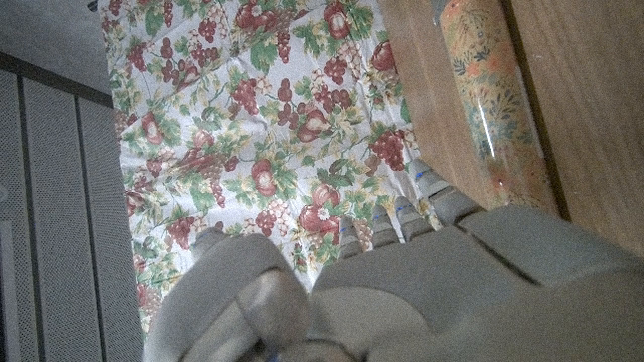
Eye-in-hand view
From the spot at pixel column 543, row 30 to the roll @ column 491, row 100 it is 4 cm.
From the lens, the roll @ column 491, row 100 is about 15 cm away.
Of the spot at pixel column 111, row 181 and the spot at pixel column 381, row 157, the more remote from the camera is the spot at pixel column 111, row 181.
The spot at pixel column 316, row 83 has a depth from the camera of 58 cm.
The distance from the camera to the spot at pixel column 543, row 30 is 13 cm.
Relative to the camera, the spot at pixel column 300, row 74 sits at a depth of 59 cm.
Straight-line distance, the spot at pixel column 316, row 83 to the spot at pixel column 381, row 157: 25 cm.
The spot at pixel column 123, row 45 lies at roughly 73 cm from the camera.
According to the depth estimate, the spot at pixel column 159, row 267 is 64 cm from the camera.
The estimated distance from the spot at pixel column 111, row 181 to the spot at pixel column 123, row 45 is 76 cm.
